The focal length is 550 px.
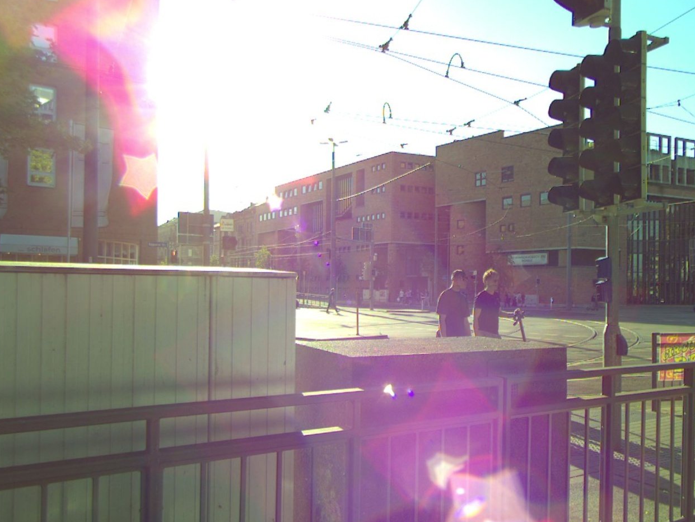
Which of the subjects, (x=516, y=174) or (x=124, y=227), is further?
(x=516, y=174)

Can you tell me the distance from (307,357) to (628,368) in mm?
6421

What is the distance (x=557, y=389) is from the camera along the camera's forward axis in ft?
28.3

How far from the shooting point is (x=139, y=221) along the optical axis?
27.2 m

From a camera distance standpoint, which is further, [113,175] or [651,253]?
[651,253]

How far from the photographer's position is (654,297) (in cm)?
6516

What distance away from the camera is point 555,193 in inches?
210

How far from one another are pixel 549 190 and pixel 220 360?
8.11 m

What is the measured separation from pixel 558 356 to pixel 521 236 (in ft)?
187

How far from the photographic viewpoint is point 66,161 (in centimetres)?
2155

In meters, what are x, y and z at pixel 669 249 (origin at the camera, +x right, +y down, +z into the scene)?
(37.88, -1.28, 65.62)

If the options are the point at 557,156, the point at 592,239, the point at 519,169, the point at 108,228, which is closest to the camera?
the point at 557,156

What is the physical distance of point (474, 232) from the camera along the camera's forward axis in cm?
7382

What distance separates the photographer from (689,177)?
7494 centimetres

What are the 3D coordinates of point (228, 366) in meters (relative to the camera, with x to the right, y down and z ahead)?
(-2.30, 1.97, 10.56)

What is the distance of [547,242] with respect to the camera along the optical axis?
6449 cm

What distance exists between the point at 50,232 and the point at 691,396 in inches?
1008

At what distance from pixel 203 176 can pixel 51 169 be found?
878 cm

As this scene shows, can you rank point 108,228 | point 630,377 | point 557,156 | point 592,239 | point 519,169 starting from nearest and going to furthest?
1. point 557,156
2. point 630,377
3. point 108,228
4. point 592,239
5. point 519,169

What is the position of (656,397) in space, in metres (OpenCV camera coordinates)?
(4.36, 1.85, 7.78)

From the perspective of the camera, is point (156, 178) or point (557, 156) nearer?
point (557, 156)

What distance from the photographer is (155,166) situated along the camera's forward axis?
2779 cm

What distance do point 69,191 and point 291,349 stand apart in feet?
43.4
